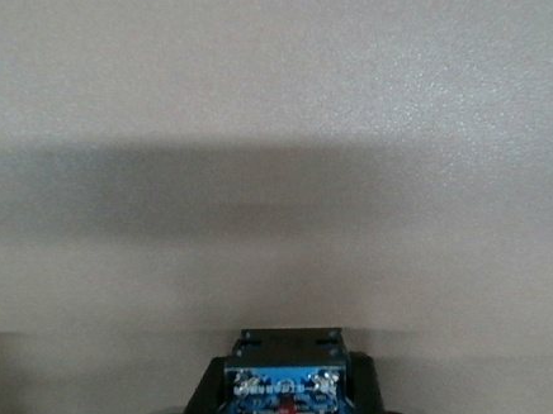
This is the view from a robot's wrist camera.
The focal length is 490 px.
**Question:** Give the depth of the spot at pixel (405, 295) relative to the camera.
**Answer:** 153 mm.

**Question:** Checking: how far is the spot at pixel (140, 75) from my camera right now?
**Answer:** 154 mm.

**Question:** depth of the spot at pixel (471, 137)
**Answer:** 144 mm.

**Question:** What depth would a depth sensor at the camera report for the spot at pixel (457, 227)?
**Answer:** 148 mm.

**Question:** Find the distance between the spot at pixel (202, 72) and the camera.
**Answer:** 151 mm.

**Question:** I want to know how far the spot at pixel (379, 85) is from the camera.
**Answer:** 146 mm.

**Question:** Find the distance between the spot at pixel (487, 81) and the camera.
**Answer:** 142 mm.

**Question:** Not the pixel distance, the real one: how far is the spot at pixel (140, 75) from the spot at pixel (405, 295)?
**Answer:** 107 mm.

